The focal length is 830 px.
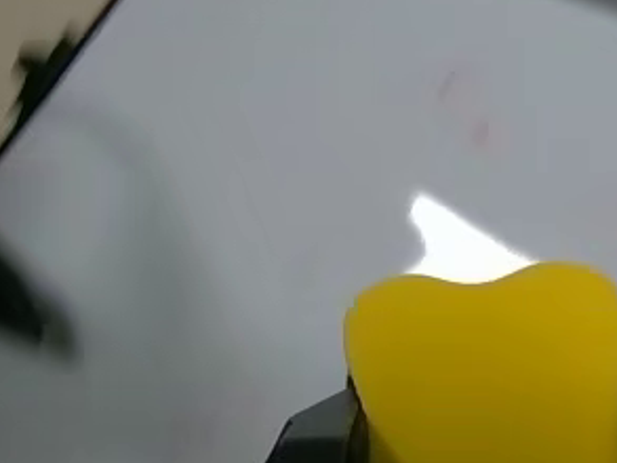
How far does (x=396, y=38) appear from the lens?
0.259 metres

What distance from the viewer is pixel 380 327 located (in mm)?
100

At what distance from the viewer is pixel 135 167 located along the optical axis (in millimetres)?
281

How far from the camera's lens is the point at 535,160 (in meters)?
0.219

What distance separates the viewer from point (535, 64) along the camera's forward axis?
232 millimetres

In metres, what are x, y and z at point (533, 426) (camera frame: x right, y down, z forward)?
(0.025, 0.022, 0.090)

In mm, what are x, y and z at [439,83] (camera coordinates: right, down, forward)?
(38, -42, 244)

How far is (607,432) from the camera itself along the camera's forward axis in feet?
0.290

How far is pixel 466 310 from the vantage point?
0.100 meters

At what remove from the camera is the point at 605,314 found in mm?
98

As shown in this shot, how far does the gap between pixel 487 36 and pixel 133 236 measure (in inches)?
4.82

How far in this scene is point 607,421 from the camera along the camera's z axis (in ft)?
0.293

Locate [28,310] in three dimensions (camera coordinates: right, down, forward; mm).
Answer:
(-68, 20, 211)
